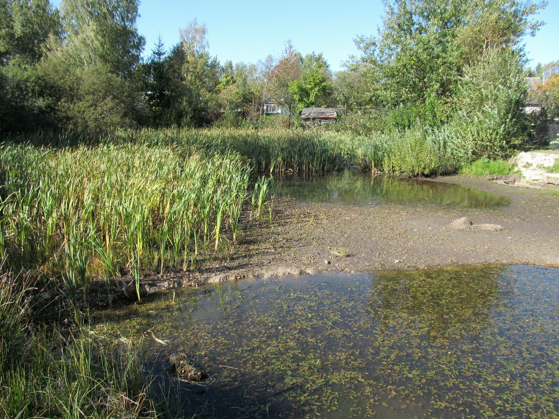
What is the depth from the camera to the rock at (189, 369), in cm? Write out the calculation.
Edge pixels: (170, 354), (203, 381)
Physical size across the view ≈ 29.4 cm
Size in the image = √((203 − 170)² + (381 − 354)²) = 43 px
Focal length ≈ 400 px
Distance = focal length × physical size ÷ size in the image = 400 × 29.4 ÷ 43 = 273.5 cm
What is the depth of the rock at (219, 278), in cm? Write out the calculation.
Edge pixels: (206, 280), (228, 276)
Physical size across the view ≈ 25.5 cm
Size in the image = √((228 − 206)² + (280 − 276)²) = 22 px
Distance = focal length × physical size ÷ size in the image = 400 × 25.5 ÷ 22 = 463.6 cm
